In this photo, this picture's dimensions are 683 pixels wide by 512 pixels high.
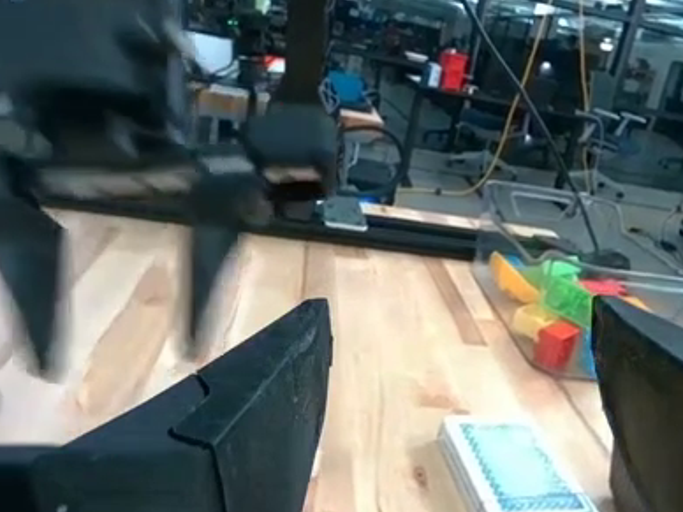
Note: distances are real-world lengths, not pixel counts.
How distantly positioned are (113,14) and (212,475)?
17.1cm

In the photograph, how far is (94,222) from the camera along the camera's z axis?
63.3cm

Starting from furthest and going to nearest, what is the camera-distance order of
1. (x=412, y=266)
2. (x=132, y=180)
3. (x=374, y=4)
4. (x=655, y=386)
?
(x=374, y=4)
(x=412, y=266)
(x=132, y=180)
(x=655, y=386)

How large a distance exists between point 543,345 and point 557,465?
145 mm

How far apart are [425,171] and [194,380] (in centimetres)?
422.6

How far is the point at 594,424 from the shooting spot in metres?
0.415

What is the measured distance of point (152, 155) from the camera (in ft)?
0.789

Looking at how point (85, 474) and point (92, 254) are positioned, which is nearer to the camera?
point (85, 474)

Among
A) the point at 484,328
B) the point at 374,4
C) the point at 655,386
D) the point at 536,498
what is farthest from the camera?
the point at 374,4

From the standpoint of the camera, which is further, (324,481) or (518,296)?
(518,296)

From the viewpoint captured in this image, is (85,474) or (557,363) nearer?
(85,474)

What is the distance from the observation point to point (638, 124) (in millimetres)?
4602

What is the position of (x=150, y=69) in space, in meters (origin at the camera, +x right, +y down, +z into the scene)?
(-0.069, -0.068, 0.215)

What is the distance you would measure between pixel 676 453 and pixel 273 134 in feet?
0.602

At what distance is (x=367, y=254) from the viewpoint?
660 millimetres

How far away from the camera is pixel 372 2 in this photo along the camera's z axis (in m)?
4.210

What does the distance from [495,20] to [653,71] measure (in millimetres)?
1448

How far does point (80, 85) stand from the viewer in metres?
0.193

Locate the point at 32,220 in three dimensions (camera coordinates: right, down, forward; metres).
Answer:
(-0.124, -0.015, 0.249)

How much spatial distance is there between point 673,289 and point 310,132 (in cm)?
35.4

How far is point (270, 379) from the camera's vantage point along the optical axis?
0.076m

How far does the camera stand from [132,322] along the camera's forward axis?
0.463 meters

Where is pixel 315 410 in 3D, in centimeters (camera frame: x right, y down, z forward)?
(-0.4, 2.5, 9.6)
